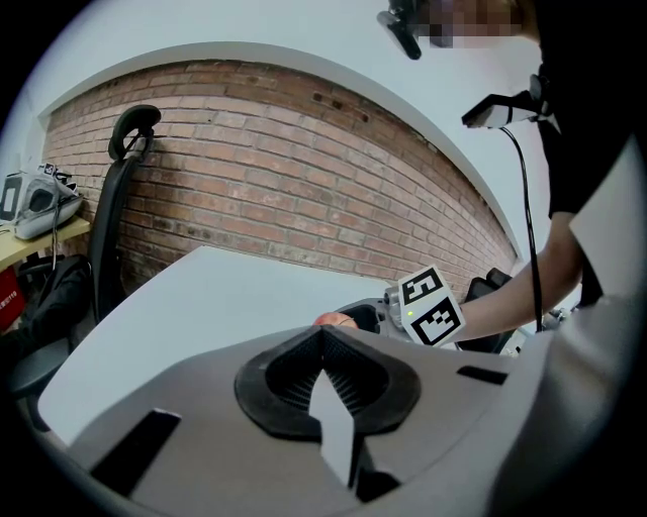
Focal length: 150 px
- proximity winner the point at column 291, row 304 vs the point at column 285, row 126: the point at column 291, row 304
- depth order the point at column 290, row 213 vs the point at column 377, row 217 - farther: the point at column 377, row 217
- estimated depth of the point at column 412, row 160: 56 centimeters
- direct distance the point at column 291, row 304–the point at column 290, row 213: 32 centimeters
